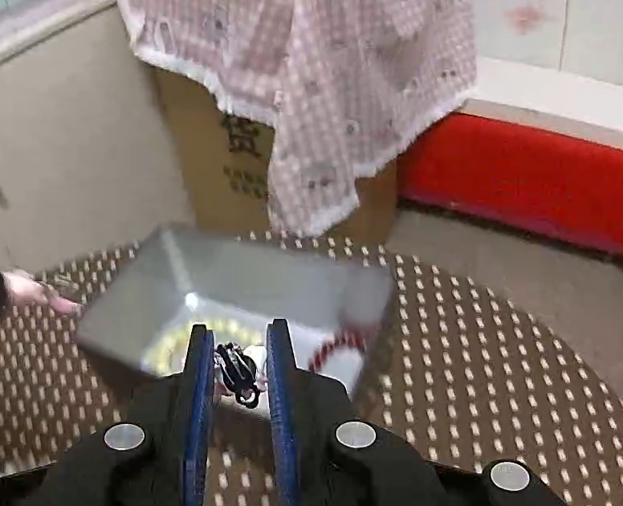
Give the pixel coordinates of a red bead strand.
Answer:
(336, 344)

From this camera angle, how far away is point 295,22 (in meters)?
0.738

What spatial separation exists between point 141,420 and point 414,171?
1328 mm

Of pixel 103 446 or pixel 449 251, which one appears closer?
pixel 103 446

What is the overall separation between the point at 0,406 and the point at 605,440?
1.226 ft

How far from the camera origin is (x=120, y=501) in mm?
67

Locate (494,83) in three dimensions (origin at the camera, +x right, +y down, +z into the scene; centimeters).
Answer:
(50.6, -44.2, 122.0)

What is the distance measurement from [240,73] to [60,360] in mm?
657

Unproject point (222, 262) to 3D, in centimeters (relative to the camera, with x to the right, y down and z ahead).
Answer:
(-5.2, 0.6, 29.1)

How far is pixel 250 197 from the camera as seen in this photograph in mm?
1166

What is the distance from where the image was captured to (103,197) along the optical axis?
1.046 m

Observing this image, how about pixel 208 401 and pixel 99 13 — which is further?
pixel 99 13

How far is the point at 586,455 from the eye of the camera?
0.225 m

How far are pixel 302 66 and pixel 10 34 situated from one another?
1.997 feet

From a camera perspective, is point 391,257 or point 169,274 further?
point 391,257

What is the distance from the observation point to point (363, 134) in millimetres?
942

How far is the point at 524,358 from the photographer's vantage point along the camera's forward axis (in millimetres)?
277

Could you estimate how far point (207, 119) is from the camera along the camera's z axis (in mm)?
1065
